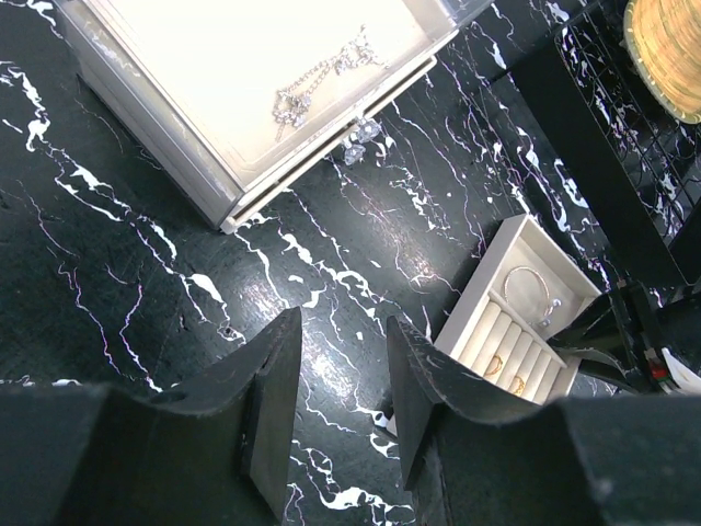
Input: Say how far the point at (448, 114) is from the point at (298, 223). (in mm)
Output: 188 mm
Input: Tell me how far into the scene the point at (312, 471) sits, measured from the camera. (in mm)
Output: 311 mm
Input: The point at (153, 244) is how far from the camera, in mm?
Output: 283 mm
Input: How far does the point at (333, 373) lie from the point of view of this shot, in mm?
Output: 326 mm
